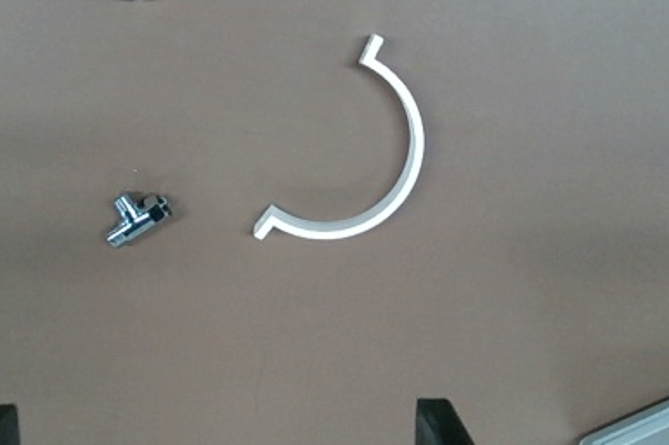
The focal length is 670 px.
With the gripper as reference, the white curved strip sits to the right.
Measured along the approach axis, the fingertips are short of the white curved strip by 40.6 cm.
